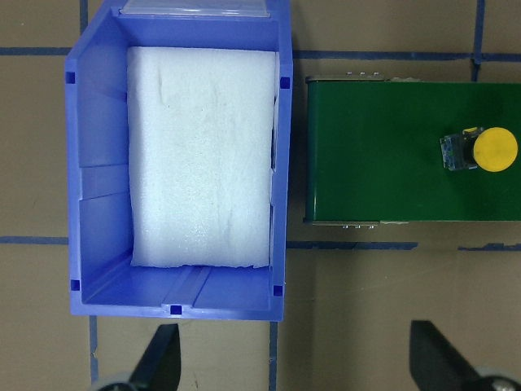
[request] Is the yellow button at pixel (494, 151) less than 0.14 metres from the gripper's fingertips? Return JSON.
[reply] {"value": false}
